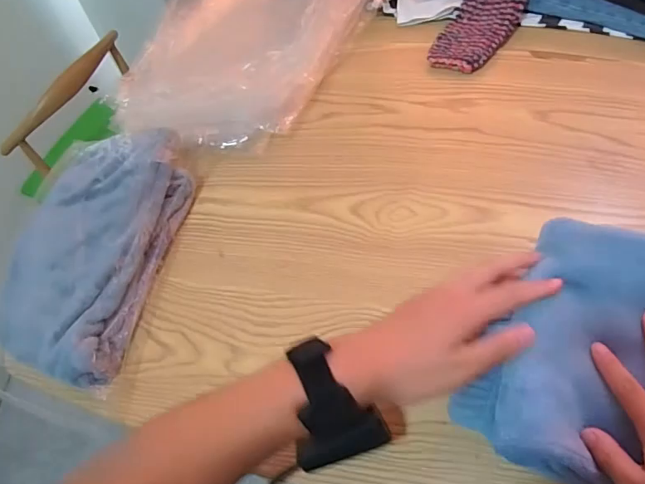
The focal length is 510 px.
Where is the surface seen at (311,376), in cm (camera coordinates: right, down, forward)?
(-0.8, 8.4, 31.5)

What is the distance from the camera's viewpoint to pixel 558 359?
325mm

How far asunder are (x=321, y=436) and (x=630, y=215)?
1.175 feet

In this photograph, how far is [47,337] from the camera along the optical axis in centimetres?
48.6

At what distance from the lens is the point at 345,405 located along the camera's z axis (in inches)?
12.48

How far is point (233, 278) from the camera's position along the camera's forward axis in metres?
0.527

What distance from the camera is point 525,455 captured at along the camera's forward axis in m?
0.295

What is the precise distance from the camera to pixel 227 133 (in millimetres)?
621

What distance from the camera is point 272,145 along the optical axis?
0.626 meters

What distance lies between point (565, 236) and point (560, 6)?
0.484 metres

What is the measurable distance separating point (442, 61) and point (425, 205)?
239mm

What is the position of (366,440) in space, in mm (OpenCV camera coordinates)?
(28, 142, 349)

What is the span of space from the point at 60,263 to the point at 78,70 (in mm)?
798

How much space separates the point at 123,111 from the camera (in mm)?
694

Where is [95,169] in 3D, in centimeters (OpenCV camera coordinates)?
(-28.2, -9.2, 58.2)

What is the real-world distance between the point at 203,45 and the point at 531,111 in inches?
18.80

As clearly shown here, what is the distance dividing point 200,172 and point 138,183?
0.105 m

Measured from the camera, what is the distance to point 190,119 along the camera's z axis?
2.060 feet
